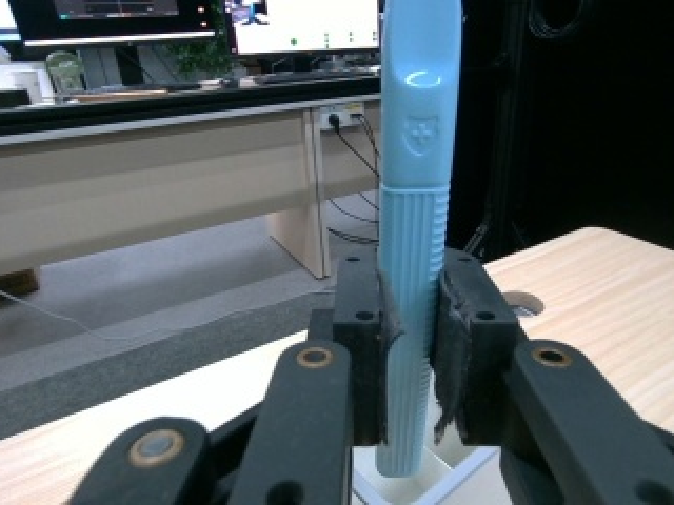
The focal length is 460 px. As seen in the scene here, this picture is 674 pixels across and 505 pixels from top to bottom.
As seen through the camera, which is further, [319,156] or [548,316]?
[319,156]

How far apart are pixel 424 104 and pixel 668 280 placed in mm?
546

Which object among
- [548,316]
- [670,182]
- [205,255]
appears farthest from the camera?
[205,255]

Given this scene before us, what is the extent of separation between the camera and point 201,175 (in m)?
1.46

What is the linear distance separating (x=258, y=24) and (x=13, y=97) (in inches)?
31.83

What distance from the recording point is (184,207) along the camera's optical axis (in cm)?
147.5

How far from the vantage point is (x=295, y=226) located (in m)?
1.91

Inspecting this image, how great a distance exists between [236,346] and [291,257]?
624mm

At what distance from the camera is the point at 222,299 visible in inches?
70.03

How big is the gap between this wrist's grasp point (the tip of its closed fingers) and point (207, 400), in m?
0.31

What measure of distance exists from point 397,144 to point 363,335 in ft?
0.11

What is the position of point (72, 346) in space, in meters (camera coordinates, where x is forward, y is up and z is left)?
(1.576, -0.312, 0.875)

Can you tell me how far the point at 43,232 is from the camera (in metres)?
1.32

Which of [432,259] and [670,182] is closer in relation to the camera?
[432,259]

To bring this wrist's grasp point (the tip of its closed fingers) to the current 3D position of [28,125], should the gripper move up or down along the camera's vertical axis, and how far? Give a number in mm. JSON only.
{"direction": "up", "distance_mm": 222}

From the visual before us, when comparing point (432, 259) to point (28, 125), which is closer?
point (432, 259)

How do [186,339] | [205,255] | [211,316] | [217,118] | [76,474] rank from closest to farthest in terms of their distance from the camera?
[76,474] < [217,118] < [186,339] < [211,316] < [205,255]

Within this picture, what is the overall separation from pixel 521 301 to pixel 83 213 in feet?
4.18

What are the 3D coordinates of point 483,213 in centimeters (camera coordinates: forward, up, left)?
(152.0, 13.2, -49.7)

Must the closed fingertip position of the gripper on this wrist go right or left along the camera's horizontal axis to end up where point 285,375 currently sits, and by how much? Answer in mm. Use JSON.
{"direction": "left", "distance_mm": 25}

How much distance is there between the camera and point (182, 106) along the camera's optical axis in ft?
2.97

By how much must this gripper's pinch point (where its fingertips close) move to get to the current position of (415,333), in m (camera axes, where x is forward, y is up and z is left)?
(-0.016, -0.010, 0.001)

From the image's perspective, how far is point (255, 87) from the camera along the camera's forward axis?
96.7 centimetres

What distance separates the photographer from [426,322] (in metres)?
0.10

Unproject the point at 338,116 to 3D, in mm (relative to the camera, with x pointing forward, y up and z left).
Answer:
(1579, 468, -6)

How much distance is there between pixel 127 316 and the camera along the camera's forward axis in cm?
171.2

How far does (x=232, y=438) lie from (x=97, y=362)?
1.63 metres
